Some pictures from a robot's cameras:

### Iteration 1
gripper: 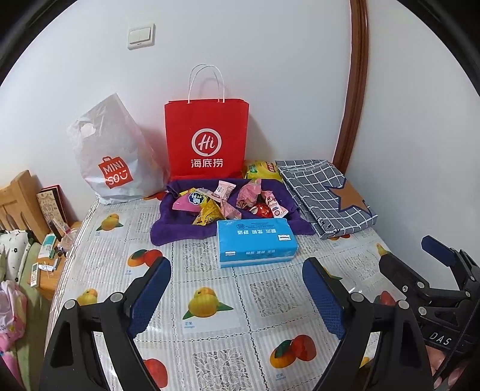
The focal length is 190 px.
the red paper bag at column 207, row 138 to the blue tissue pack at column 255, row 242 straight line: 0.315 meters

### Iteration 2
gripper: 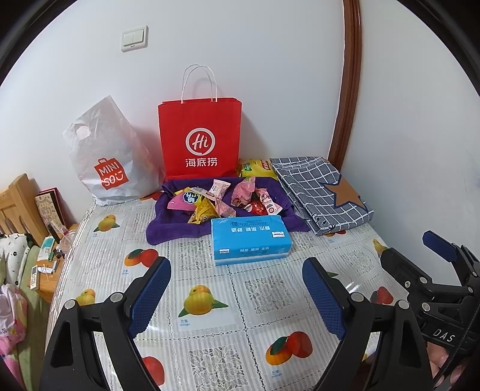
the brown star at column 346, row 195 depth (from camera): 0.540 meters
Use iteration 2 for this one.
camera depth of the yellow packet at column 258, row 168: 0.614 meters
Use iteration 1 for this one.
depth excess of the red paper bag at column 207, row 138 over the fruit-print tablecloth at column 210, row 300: 0.186 meters
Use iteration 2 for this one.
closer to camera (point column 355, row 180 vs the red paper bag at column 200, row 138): The red paper bag at column 200, row 138
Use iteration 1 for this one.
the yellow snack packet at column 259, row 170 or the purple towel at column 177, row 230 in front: The purple towel
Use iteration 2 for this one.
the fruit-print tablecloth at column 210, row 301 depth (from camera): 0.296 meters
